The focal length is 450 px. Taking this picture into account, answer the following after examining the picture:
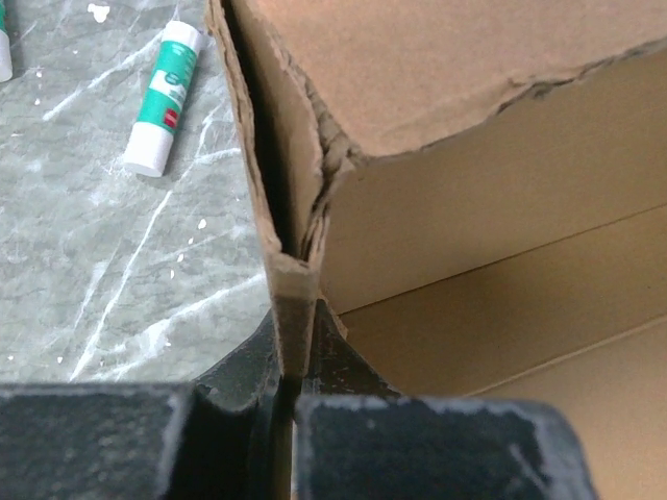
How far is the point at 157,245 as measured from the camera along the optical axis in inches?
9.07

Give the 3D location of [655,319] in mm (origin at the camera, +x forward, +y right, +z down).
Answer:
(239, 170, 37)

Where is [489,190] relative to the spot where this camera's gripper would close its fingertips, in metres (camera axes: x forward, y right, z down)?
(0.038, 0.073, -0.043)

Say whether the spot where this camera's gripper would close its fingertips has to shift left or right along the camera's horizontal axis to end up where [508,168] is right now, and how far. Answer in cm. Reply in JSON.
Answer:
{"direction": "right", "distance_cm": 7.8}

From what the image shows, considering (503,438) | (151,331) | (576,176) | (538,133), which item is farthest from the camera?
(151,331)

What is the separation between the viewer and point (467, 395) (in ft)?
0.728

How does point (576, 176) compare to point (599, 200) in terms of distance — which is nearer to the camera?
point (576, 176)

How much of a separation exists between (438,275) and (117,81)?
7.95 inches

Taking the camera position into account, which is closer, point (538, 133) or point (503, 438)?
point (503, 438)

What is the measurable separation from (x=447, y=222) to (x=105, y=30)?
0.215m

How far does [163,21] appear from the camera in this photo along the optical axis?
25.2 centimetres

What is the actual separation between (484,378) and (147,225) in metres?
0.189

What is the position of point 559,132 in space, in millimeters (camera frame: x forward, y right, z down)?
(172, 86, -45)

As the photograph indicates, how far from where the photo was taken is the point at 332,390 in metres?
0.076

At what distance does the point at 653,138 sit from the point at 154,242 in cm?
23.7

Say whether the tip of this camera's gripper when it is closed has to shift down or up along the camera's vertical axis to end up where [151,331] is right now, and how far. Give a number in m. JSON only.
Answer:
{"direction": "down", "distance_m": 0.023}

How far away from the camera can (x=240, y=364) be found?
0.290 feet

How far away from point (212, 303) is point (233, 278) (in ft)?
0.055

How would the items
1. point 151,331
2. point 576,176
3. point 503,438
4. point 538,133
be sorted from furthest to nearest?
point 151,331 → point 576,176 → point 538,133 → point 503,438

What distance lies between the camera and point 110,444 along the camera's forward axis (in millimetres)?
31

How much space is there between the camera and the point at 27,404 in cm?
3.3

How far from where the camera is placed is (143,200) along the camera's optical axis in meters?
0.234

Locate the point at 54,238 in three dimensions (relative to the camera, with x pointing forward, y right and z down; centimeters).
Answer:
(22.5, -14.2, -0.6)

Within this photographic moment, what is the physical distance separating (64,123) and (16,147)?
0.027m

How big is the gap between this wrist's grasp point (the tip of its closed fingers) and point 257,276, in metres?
0.090

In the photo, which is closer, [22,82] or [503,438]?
[503,438]

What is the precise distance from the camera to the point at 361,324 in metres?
0.229
